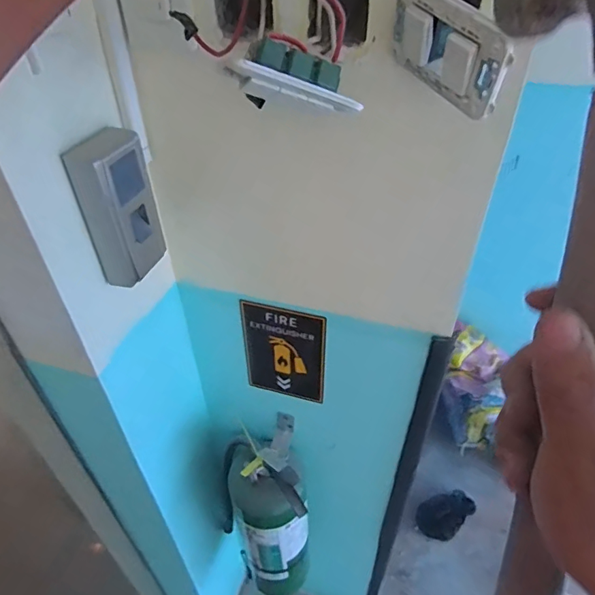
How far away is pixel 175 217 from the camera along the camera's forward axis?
1.972ft

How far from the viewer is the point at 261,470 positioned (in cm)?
75.6

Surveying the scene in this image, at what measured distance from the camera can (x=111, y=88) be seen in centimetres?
45.3

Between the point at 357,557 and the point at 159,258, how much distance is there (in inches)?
44.52

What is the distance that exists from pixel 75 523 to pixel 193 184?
4.505 feet

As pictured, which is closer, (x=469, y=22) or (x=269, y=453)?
(x=469, y=22)

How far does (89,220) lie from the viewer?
0.458 meters

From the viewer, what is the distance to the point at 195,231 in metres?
0.630

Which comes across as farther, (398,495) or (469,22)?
(398,495)

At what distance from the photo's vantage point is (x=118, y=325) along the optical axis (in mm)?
527

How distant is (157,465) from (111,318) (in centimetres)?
41.6

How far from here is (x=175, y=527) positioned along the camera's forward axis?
35.54 inches

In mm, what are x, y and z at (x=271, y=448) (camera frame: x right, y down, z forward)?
(-43, 253, 762)

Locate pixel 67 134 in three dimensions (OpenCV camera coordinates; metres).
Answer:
(-0.207, -0.147, 0.412)

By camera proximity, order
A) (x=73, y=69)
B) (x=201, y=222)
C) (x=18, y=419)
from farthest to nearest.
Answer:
(x=18, y=419), (x=201, y=222), (x=73, y=69)

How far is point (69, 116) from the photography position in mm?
406

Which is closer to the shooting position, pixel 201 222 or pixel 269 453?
pixel 201 222

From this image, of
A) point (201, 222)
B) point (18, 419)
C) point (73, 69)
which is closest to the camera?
point (73, 69)

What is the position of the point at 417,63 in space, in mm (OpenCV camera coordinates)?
(94, -182, 356)

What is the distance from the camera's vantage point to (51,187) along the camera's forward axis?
0.413m

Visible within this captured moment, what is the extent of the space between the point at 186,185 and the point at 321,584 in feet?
3.975

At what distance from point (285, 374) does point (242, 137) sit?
349mm

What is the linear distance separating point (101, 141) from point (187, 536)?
31.98 inches
